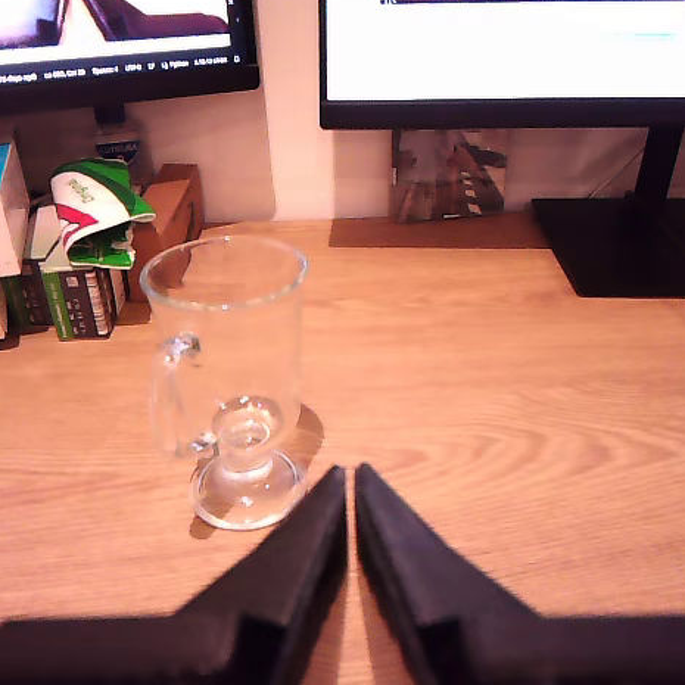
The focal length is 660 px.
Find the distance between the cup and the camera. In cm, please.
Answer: 25.1
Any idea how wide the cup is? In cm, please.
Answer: 5.7
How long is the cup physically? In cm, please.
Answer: 12.3
